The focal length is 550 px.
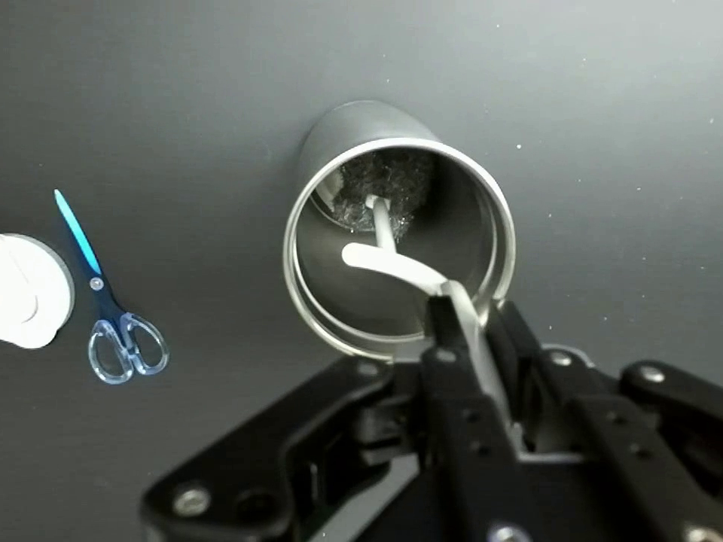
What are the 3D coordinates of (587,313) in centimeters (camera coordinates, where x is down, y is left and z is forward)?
(3.5, -18.6, 45.2)

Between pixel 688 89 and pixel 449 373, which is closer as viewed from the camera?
pixel 449 373

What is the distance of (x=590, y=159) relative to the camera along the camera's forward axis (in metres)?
0.416

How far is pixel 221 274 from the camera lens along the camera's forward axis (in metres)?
0.442

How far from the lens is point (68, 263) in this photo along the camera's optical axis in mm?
440

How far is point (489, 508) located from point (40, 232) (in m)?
0.450

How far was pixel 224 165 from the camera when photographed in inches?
16.43

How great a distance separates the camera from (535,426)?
0.423 feet

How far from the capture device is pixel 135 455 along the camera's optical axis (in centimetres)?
49.0

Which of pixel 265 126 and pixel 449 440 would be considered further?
pixel 265 126

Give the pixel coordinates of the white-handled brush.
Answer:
(401, 266)

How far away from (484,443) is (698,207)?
1.384ft

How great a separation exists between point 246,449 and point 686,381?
0.302 feet

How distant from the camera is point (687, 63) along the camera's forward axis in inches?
15.61

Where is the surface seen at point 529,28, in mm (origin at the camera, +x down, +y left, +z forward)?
(-172, -119, 390)

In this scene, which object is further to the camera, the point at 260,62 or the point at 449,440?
the point at 260,62

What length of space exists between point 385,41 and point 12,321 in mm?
358

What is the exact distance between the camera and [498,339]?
152 mm
